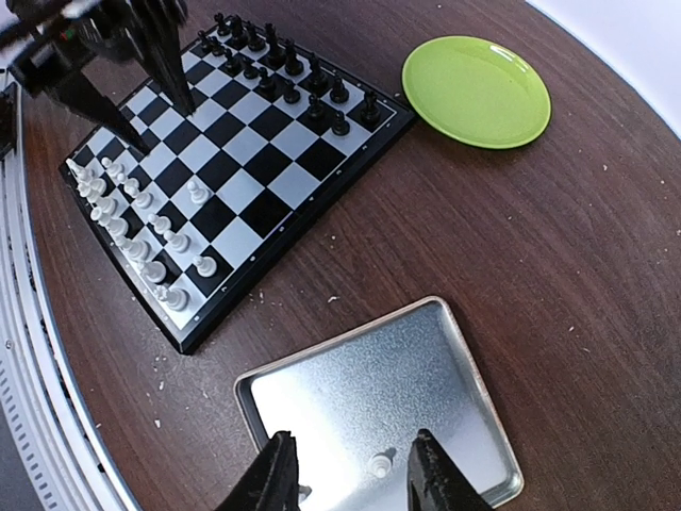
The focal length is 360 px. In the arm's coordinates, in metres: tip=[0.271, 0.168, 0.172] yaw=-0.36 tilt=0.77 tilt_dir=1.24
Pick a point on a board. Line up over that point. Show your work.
Board: at (272, 165)
Where the gripper would land: (359, 407)
Error right in the picture ≈ -0.066 m
Error up in the picture ≈ 0.190 m
Picture right, in the arm's axes = (cos(yaw), sin(yaw)) = (cos(-0.36), sin(-0.36)) = (0.936, -0.352)
Picture up, in the arm's axes = (-sin(yaw), cos(yaw)) = (0.352, 0.936)
Move = error right × picture right + error up × picture up = -0.066 × (0.936, -0.352) + 0.190 × (0.352, 0.936) = (0.005, 0.201) m
Target = tip + move = (0.271, 0.168) + (0.005, 0.201) = (0.276, 0.369) m
Length of the move = √(0.005² + 0.201²) = 0.201 m
Already lined up (within 0.02 m)? 0.201 ≥ 0.02, so no
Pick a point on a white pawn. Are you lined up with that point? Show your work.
White pawn: at (178, 242)
Where the gripper would land: (359, 407)
Error right in the picture ≈ -0.141 m
Error up in the picture ≈ 0.123 m
Picture right, in the arm's axes = (cos(yaw), sin(yaw)) = (cos(-0.36), sin(-0.36)) = (0.936, -0.352)
Picture up, in the arm's axes = (-sin(yaw), cos(yaw)) = (0.352, 0.936)
Move = error right × picture right + error up × picture up = -0.141 × (0.936, -0.352) + 0.123 × (0.352, 0.936) = (-0.089, 0.165) m
Target = tip + move = (0.271, 0.168) + (-0.089, 0.165) = (0.182, 0.333) m
Length of the move = √((-0.089)² + 0.165²) = 0.187 m
Lined up (within 0.02 m)? 0.187 ≥ 0.02, so no
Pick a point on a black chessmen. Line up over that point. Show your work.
Black chessmen: at (294, 66)
Where the gripper would land: (359, 407)
Error right in the picture ≈ -0.054 m
Error up in the picture ≈ 0.302 m
Picture right, in the arm's axes = (cos(yaw), sin(yaw)) = (cos(-0.36), sin(-0.36)) = (0.936, -0.352)
Picture up, in the arm's axes = (-sin(yaw), cos(yaw)) = (0.352, 0.936)
Move = error right × picture right + error up × picture up = -0.054 × (0.936, -0.352) + 0.302 × (0.352, 0.936) = (0.056, 0.302) m
Target = tip + move = (0.271, 0.168) + (0.056, 0.302) = (0.327, 0.470) m
Length of the move = √(0.056² + 0.302²) = 0.307 m
Already lined up (within 0.02 m)? 0.307 ≥ 0.02, so no
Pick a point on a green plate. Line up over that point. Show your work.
Green plate: at (469, 85)
Where the gripper would land: (359, 407)
Error right in the picture ≈ 0.120 m
Error up in the picture ≈ 0.287 m
Picture right, in the arm's axes = (cos(yaw), sin(yaw)) = (cos(-0.36), sin(-0.36)) = (0.936, -0.352)
Picture up, in the arm's axes = (-sin(yaw), cos(yaw)) = (0.352, 0.936)
Move = error right × picture right + error up × picture up = 0.120 × (0.936, -0.352) + 0.287 × (0.352, 0.936) = (0.213, 0.226) m
Target = tip + move = (0.271, 0.168) + (0.213, 0.226) = (0.484, 0.394) m
Length of the move = √(0.213² + 0.226²) = 0.311 m
Already lined up (within 0.02 m)? 0.311 ≥ 0.02, so no
